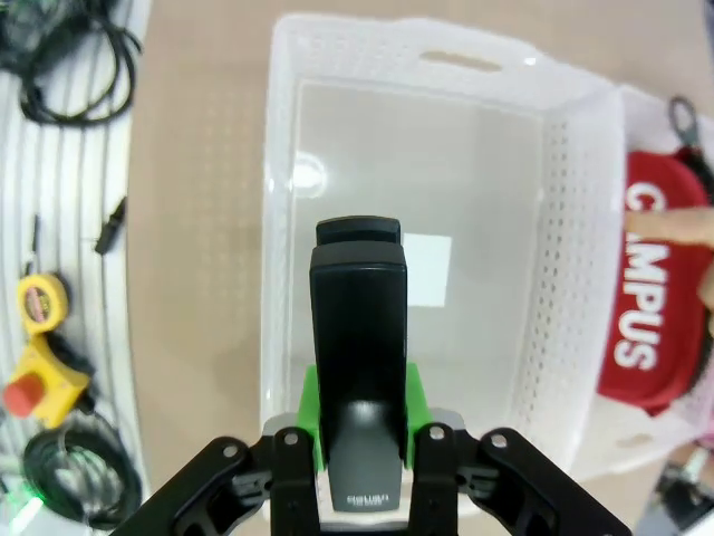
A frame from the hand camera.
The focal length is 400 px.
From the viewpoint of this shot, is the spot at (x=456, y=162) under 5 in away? no
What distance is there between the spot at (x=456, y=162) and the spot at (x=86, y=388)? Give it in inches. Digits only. 17.6
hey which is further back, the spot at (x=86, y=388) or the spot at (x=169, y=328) spot at (x=86, y=388)
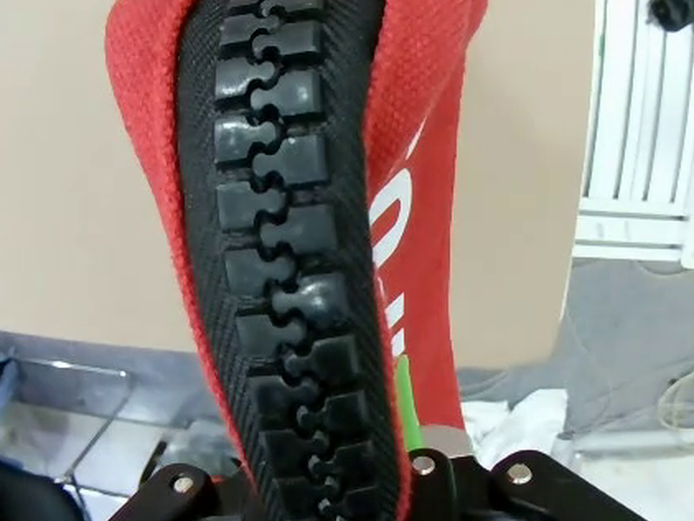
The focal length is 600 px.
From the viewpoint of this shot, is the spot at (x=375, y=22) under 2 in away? no
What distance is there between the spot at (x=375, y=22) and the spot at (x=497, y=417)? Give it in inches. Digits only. 60.4
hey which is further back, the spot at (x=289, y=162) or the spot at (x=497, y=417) spot at (x=497, y=417)
